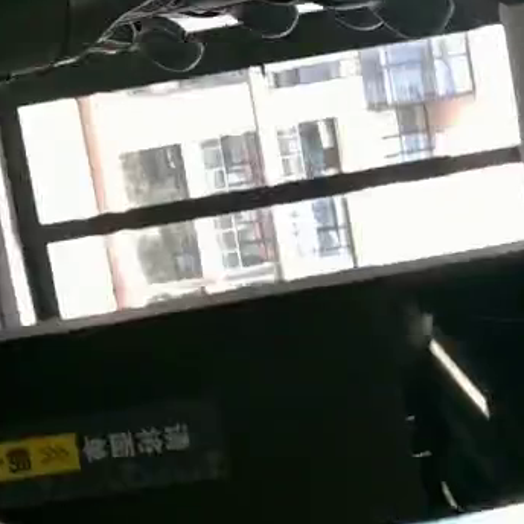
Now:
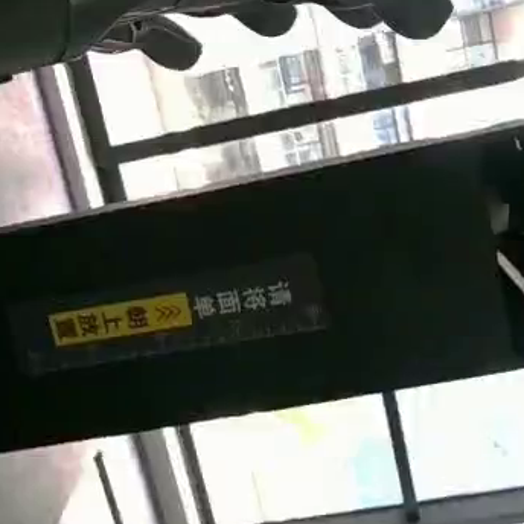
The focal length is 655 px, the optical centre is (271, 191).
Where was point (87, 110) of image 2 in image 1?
[17, 184]
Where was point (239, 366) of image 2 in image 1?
[132, 516]
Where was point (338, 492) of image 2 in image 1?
out of view
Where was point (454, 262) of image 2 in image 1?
[362, 408]
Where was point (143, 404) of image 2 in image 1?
out of view
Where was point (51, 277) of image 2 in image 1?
out of view
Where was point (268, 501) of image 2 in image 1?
out of view
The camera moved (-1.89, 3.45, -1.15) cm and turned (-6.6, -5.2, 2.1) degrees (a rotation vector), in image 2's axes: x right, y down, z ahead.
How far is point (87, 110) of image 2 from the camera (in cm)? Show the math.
Match in image 1: (17, 184)
Lens distortion: small
With the camera's turn undone = (17, 184) rotated by (6.6, 5.2, -2.1) degrees = (80, 118)
Disparity in y = 118 - 110 = 8 px, too small to triangulate
Depth by eye ≈ 231.1 cm
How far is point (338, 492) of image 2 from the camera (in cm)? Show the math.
Match in image 1: out of view, so can't triangulate
Depth by eye ≈ 264.2 cm
